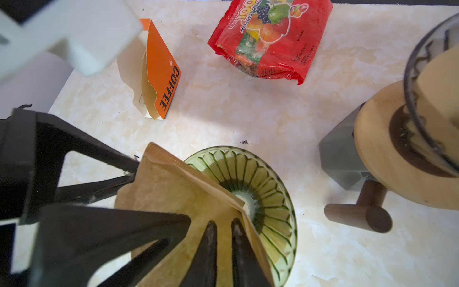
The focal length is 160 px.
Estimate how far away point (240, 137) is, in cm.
27.6
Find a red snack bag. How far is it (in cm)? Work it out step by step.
Location: (266, 36)
Endpoints: (225, 14), (317, 47)
Apparent size = √((317 − 225)² + (47 − 14)²) = 98 px
Real size ≈ 17.9 cm
Depth = focal length × real size / apparent size = 160 × 17.9 / 98 = 29.2 cm
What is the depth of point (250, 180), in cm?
14.1
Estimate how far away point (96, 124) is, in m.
0.372
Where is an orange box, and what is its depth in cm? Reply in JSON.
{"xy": [149, 69], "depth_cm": 25.7}
